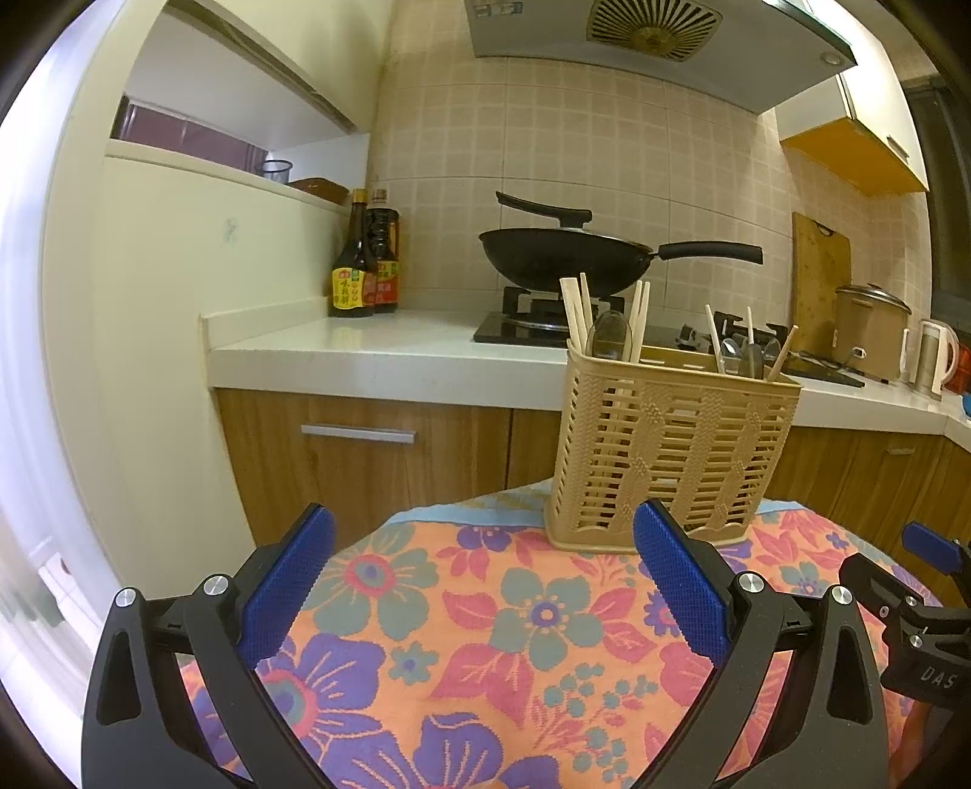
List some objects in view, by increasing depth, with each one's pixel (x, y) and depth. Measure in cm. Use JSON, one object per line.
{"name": "floral tablecloth", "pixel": [454, 647], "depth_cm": 17.8}
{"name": "beige plastic utensil basket", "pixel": [678, 432], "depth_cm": 22.3}
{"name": "metal spoon", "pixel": [751, 366], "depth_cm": 23.0}
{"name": "metal spoon", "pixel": [610, 334], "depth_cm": 26.3}
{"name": "metal spoon", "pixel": [730, 351], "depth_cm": 27.2}
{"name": "black wok", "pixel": [533, 259], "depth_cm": 55.1}
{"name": "black gas stove", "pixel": [526, 318], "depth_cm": 64.2}
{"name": "dark sauce bottle", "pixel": [354, 282], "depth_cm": 68.1}

